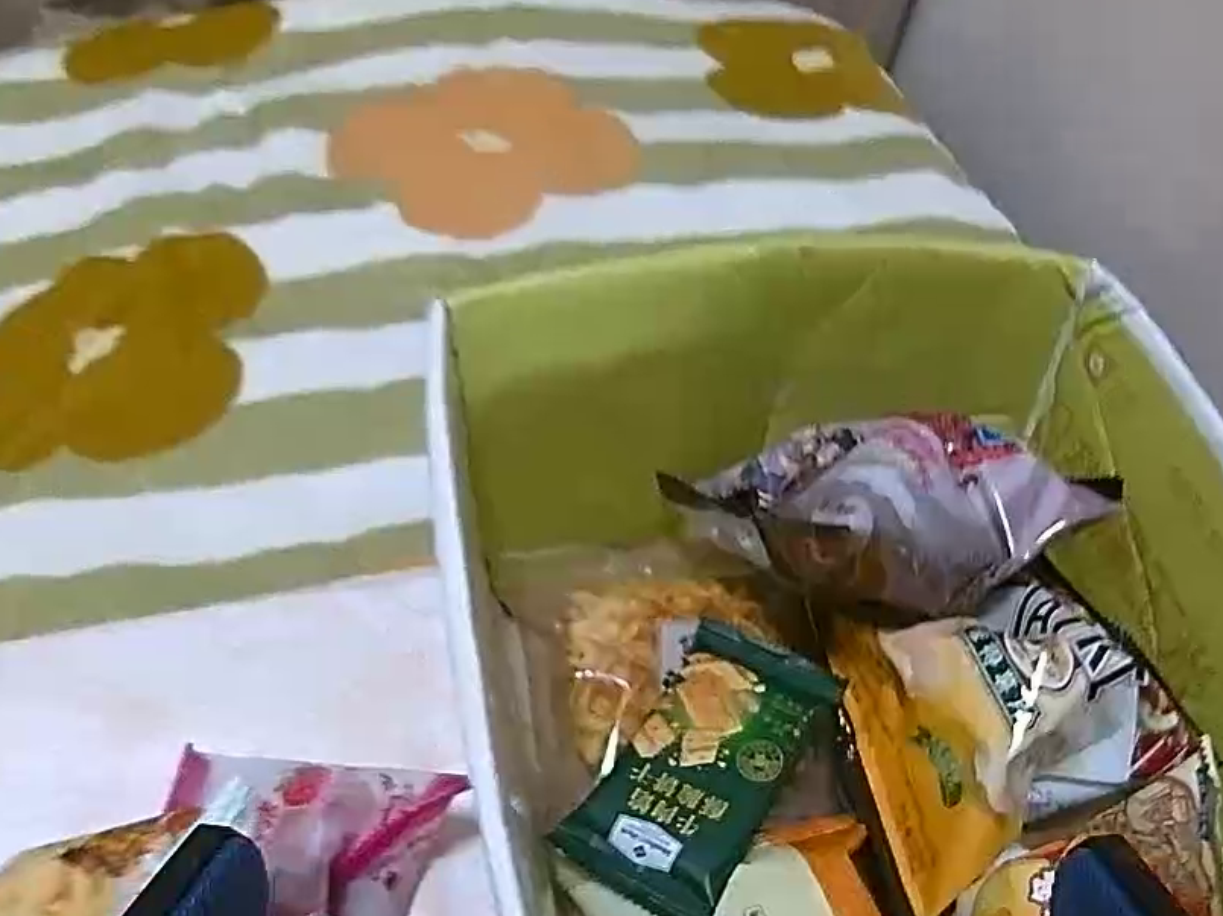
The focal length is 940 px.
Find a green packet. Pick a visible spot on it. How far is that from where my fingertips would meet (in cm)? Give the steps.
Where the fingertips would meet: at (661, 820), depth ~ 13.1 cm
Green packet: at (675, 811), depth ~ 26.0 cm
Forward = object depth - fingertip depth = 26.0 - 13.1 = 12.9 cm
Right of the fingertips ~ 0.4 cm
Down from the fingertips ~ 3.2 cm
Total distance = sqrt(forward**2 + right**2 + down**2) = sqrt(12.9**2 + 0.4**2 + 3.2**2) = 13.3 cm
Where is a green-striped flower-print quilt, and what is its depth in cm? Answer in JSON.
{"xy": [41, 339], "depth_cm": 62.8}
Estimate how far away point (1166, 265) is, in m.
0.90
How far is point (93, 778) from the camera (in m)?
0.29
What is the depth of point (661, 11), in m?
1.02
